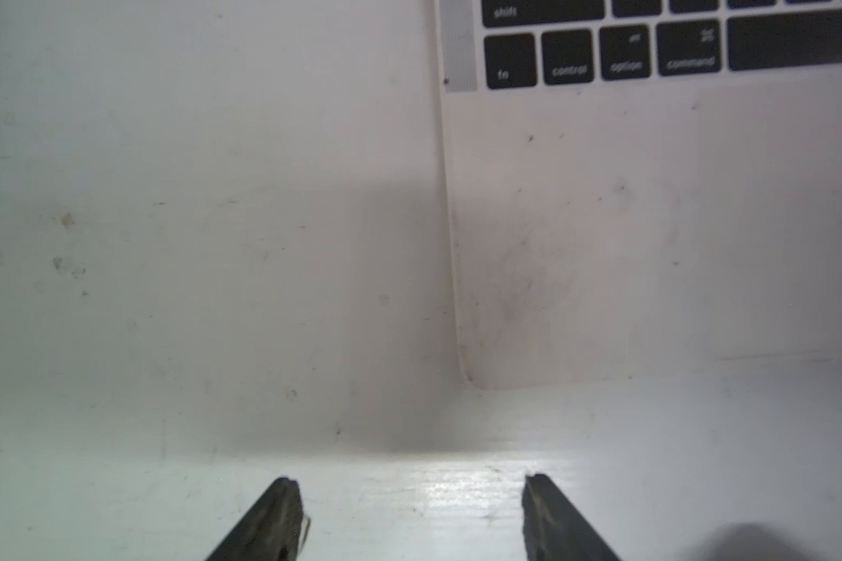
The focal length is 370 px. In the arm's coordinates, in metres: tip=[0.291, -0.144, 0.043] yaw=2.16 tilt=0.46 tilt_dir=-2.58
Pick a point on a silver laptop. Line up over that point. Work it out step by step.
Silver laptop: pixel (692, 120)
Going straight down, the gripper lands at: (413, 436)
Gap right in the image ≈ 0.093 m
Gap up in the image ≈ 0.100 m
Image right, in the arm's axes = (cos(yaw), sin(yaw)) = (cos(2.16), sin(2.16)) = (-0.556, 0.831)
Image up, in the arm's axes = (-sin(yaw), cos(yaw)) = (-0.831, -0.556)
Move = gap right * image right + gap up * image up = 0.093 * (-0.556, 0.831) + 0.100 * (-0.831, -0.556) = (-0.135, 0.022) m
New position = tip + move = (0.291, -0.144) + (-0.135, 0.022) = (0.156, -0.122) m
Length of the move = sqrt((-0.135)^2 + 0.022^2) = 0.137 m
Lined up before the move (within 0.02 m)? 0.137 >= 0.02, so no
